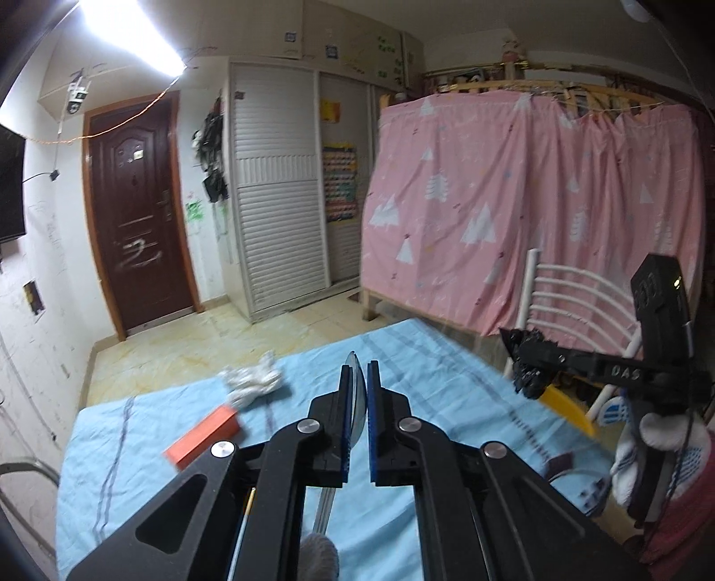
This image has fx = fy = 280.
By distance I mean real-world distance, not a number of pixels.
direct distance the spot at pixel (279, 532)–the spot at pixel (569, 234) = 1457 mm
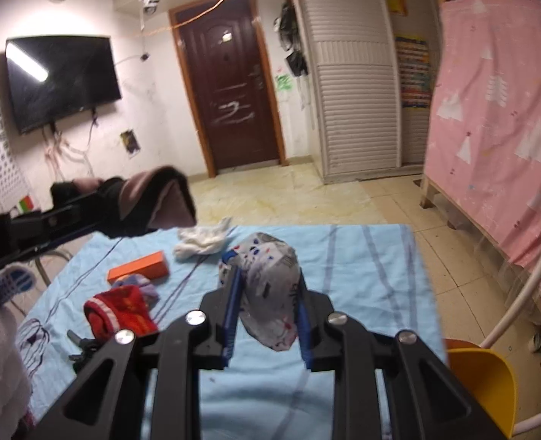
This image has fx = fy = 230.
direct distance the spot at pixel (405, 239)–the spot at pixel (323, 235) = 109 mm
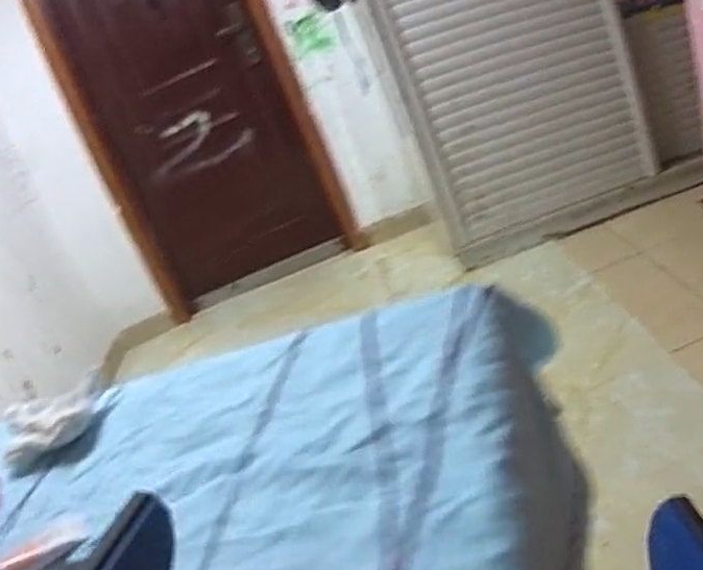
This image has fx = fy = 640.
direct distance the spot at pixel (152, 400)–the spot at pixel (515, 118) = 1831 mm
